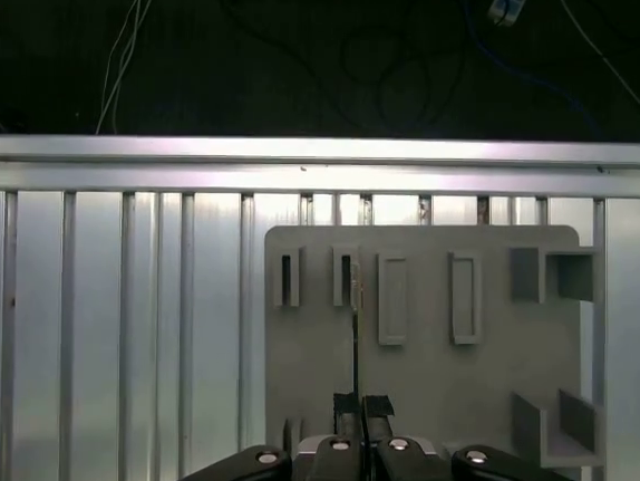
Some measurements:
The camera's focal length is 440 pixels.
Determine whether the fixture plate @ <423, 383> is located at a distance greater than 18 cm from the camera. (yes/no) yes
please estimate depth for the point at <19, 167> 30.1 cm
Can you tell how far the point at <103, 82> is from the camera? 115.4 cm
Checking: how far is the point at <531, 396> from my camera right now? 28.3 cm
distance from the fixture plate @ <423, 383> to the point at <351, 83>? 98.5 cm
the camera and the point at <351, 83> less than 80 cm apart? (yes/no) no
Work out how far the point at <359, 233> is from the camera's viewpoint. 28.9 cm
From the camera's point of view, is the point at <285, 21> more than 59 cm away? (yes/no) yes
